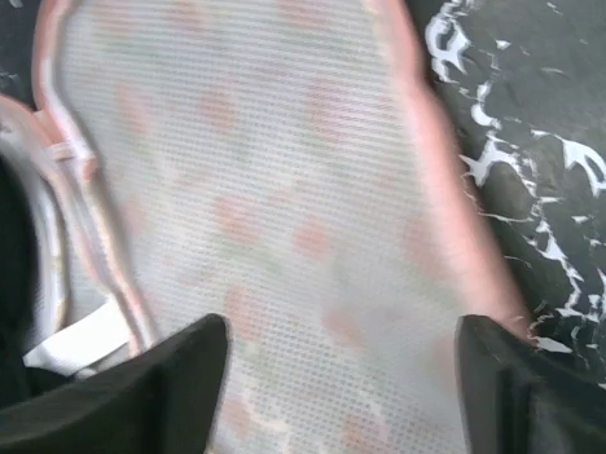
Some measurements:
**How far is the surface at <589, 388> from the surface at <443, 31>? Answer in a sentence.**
That's roughly 17.7 cm.

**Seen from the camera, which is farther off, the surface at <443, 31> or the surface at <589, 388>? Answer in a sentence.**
The more distant is the surface at <443, 31>.

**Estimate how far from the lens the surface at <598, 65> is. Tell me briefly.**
20.0 cm.

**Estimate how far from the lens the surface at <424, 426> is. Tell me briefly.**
22.7 cm or so.

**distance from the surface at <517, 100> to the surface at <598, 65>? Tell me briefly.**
Straight line: 3.2 cm.

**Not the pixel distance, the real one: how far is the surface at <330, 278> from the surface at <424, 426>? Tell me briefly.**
About 7.5 cm apart.

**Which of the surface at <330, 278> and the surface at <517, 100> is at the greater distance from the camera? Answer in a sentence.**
The surface at <330, 278> is more distant.

